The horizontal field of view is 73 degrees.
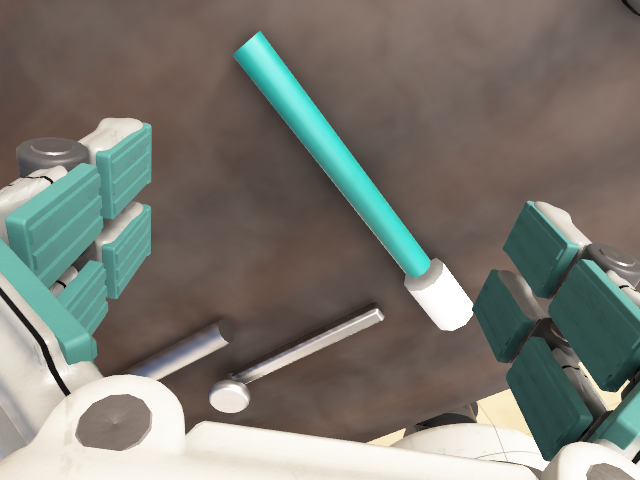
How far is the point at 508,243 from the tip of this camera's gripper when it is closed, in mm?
61

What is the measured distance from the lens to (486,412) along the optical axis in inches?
61.20

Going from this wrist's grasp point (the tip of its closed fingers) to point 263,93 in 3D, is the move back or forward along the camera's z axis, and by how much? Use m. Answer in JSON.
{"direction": "forward", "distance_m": 0.047}

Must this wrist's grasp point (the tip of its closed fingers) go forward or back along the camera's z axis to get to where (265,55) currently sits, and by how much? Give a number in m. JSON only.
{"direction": "forward", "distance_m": 0.036}

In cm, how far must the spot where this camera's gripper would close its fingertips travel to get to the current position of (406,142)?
9.2

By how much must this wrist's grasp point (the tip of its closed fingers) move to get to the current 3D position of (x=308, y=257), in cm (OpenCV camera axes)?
(-1.0, 1.5, 10.6)

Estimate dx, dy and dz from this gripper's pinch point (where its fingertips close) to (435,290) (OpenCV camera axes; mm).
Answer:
(61, 33, 92)

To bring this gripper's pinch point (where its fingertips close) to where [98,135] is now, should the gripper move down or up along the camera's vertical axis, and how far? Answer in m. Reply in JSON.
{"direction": "up", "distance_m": 0.023}

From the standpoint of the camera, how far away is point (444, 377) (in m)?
0.31

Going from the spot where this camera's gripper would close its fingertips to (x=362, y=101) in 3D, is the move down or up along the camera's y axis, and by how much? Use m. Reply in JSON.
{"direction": "up", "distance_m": 0.062}

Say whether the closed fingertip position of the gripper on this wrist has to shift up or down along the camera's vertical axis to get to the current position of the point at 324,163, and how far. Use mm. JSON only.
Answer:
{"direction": "up", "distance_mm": 32}

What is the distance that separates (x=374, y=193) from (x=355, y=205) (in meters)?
0.01

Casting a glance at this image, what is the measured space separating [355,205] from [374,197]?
0.01 m

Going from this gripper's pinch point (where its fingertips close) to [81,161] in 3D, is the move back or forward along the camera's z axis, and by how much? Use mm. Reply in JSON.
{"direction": "back", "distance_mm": 47}

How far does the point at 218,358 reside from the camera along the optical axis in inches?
11.78

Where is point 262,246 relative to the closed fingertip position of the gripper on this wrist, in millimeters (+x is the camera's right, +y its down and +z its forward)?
(-37, 8, 103)

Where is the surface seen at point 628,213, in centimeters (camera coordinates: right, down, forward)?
(16.9, -1.5, 23.8)

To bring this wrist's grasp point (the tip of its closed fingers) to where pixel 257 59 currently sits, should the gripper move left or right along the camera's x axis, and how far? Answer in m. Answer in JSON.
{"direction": "left", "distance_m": 0.030}

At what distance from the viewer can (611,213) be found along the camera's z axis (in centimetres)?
23.8

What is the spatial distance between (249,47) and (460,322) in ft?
0.61
